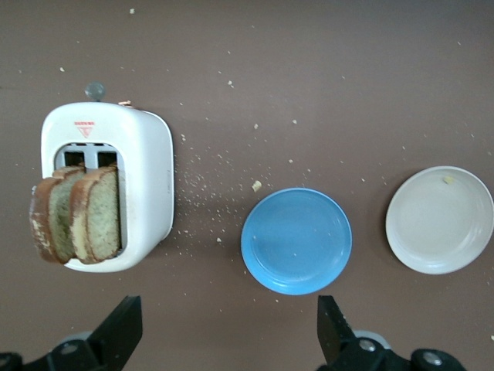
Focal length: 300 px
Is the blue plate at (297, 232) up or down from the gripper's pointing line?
Down
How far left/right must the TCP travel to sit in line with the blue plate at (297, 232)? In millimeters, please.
Right: 97 millimeters
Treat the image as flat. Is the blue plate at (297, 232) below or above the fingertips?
Above
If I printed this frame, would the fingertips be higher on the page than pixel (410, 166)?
No
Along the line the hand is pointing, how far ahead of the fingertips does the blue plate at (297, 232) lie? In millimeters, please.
380 millimeters
